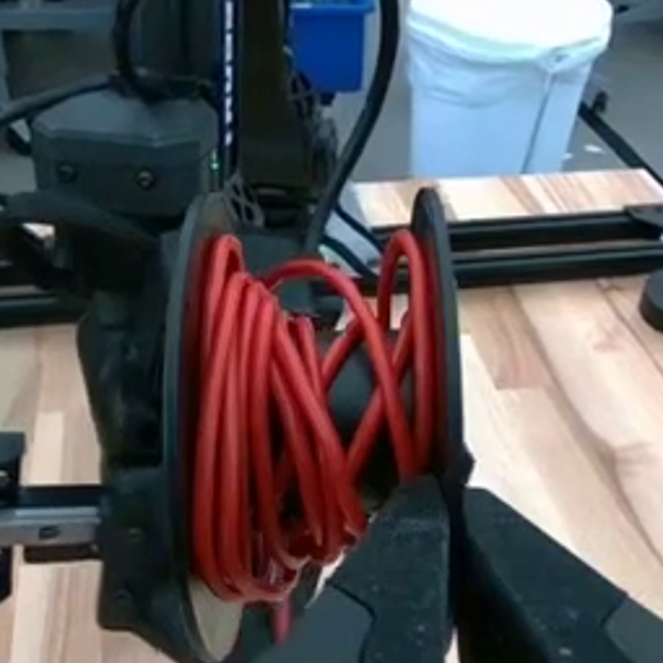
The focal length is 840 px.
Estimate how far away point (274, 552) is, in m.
0.125
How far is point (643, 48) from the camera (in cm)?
343.3
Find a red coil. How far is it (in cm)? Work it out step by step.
Location: (276, 464)
Endpoints: (198, 417), (435, 417)
Size in the image = 435 - 198 = 237 px
Physical size ≈ 3.3 cm
Distance from the camera = focal length * physical size / size in the image = 840 * 3.3 / 237 = 11.7 cm
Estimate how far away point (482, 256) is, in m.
0.695
